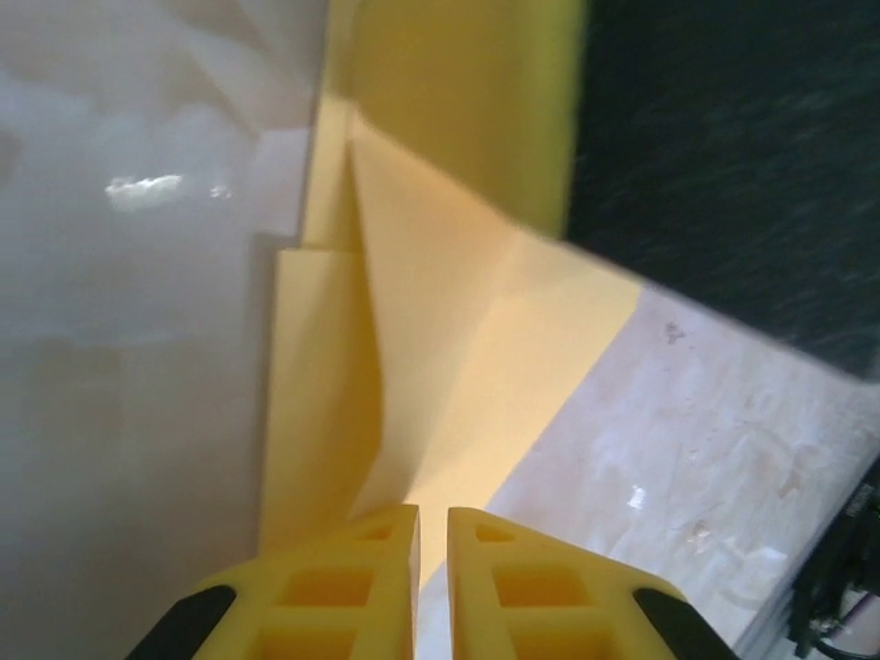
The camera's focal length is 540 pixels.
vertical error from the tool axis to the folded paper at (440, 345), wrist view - up: 25 mm
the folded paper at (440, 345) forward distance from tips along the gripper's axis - 21 mm
